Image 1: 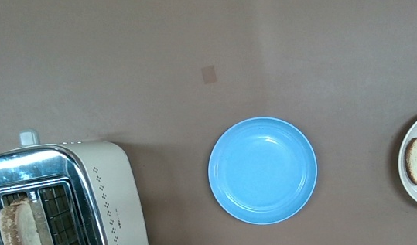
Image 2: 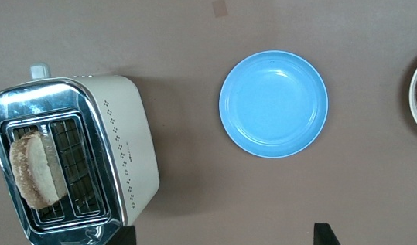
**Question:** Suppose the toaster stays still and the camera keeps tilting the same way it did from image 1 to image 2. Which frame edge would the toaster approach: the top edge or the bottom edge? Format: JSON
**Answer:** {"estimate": "the top edge"}

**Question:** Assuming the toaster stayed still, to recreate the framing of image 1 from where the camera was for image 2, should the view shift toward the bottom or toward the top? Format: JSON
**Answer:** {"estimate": "toward the top"}

